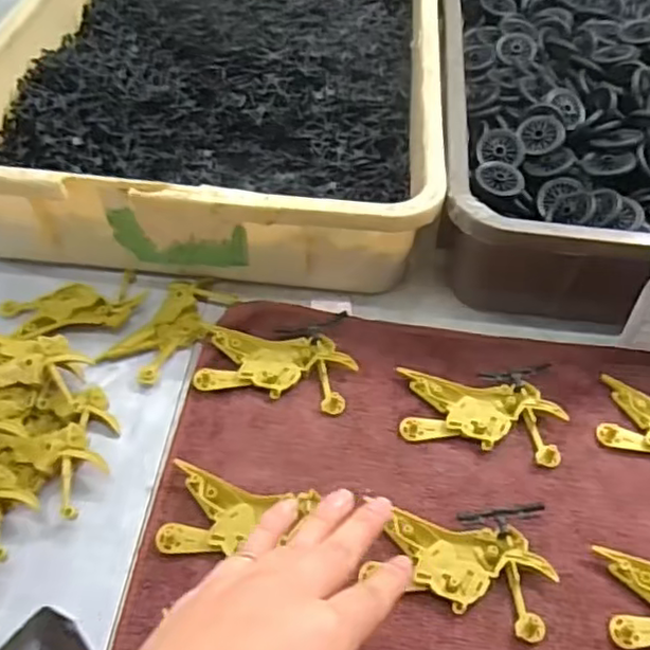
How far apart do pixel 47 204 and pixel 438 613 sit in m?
0.347

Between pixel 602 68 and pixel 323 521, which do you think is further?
pixel 602 68

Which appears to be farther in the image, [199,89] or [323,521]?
[199,89]

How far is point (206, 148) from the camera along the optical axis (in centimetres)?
56.3

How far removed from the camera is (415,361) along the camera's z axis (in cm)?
45.8

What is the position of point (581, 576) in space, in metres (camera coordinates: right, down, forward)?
(0.142, 0.138, 0.380)

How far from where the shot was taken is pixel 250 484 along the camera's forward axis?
1.335ft

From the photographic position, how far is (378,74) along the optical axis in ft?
1.980

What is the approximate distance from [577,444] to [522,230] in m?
0.139

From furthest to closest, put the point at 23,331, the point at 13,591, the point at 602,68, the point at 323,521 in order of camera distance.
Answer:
the point at 602,68
the point at 23,331
the point at 13,591
the point at 323,521

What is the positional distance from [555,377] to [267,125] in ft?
1.034

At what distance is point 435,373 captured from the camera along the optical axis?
0.452 m

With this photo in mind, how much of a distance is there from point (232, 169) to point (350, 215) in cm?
16.5

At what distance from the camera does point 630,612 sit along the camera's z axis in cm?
36.8

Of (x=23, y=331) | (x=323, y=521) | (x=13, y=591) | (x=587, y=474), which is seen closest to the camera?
(x=323, y=521)

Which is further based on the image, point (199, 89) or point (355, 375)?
point (199, 89)

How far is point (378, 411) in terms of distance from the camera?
1.440ft

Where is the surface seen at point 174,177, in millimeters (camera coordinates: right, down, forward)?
(-118, -116, 531)

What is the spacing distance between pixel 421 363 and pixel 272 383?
0.330ft

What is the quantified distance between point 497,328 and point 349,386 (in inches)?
5.07

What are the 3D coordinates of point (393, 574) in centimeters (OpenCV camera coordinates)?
(3.1, 11.2, 31.4)

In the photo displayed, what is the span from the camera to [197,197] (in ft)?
1.395

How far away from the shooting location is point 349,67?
1.983 feet
